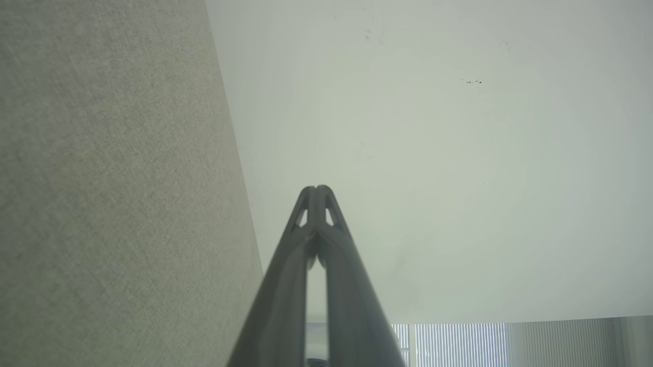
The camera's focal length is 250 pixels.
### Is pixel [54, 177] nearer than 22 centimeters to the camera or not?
yes

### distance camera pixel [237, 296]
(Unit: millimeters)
about 373 millimeters

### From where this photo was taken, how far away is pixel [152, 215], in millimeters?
about 194 millimeters

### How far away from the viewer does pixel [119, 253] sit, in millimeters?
about 165 millimeters

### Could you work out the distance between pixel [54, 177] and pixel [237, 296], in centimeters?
about 31 centimeters

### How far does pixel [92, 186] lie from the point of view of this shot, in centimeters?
about 14 centimeters

